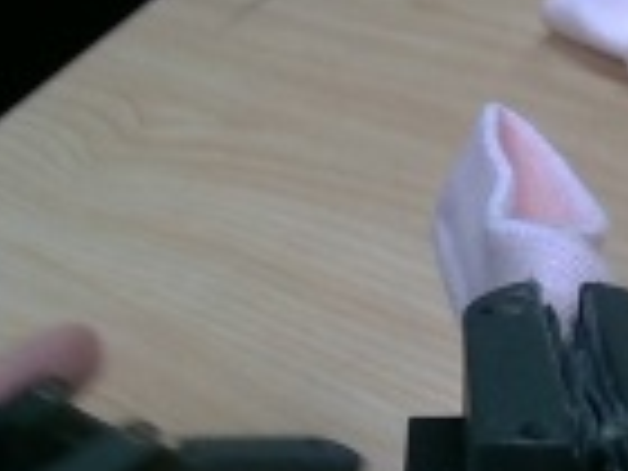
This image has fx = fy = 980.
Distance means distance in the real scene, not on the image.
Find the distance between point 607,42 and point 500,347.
10.5 in.

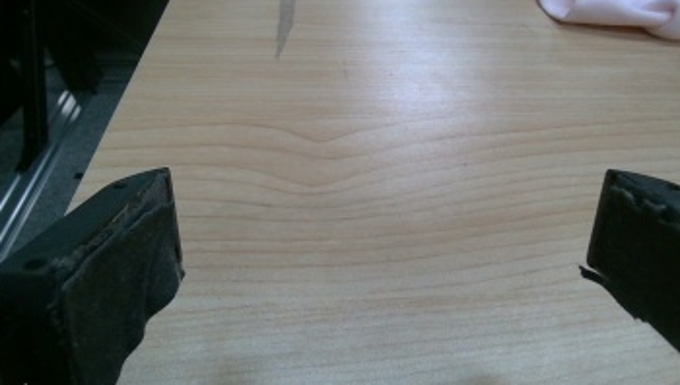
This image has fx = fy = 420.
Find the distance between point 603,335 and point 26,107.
48.7 in.

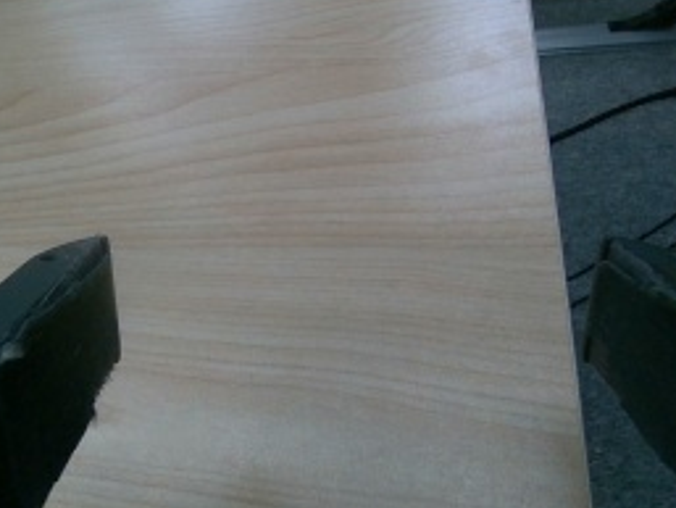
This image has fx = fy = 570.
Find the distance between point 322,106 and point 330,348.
3.7 in.

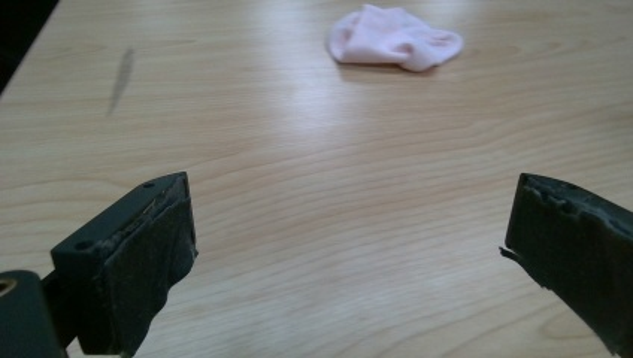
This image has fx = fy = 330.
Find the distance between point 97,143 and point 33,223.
2.2 in.

